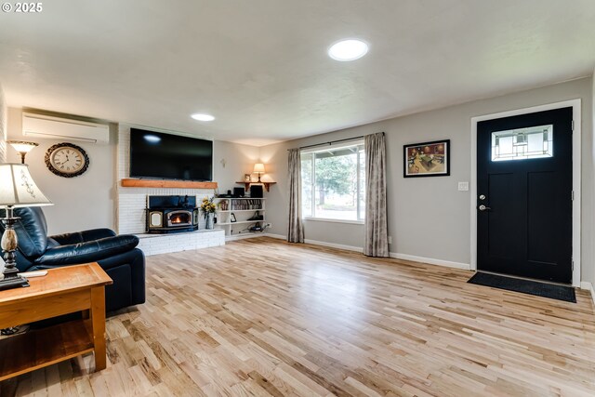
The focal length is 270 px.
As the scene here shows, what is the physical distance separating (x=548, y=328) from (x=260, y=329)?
2338mm

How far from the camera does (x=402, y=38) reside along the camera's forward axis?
229 centimetres

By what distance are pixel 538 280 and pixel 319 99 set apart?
3.62 metres

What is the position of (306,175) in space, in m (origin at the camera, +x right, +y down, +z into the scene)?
(0.21, -0.54, 6.35)

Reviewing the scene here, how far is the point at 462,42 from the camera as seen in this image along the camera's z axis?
2.35 meters

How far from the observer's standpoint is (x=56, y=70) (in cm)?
288

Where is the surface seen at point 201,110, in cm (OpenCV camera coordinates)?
(-150, -138, 427)

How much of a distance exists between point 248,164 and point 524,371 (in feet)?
20.9

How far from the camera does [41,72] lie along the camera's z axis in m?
2.92

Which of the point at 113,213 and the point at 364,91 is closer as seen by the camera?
the point at 364,91

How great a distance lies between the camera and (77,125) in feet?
14.6

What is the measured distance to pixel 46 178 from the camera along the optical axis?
4.41 meters

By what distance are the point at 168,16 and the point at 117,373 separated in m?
2.44

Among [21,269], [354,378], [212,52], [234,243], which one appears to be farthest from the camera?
[234,243]

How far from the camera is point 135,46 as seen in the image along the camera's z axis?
242 cm

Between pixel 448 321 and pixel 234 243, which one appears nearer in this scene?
pixel 448 321

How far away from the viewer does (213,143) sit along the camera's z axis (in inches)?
252

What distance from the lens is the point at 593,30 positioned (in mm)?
2186

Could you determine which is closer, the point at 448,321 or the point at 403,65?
the point at 448,321

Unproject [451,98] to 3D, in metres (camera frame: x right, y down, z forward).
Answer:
(2.10, -1.37, 3.74)

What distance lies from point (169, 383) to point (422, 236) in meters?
3.95

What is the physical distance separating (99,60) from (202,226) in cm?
403

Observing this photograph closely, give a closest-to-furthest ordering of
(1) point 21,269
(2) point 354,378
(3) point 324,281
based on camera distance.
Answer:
(2) point 354,378 < (1) point 21,269 < (3) point 324,281
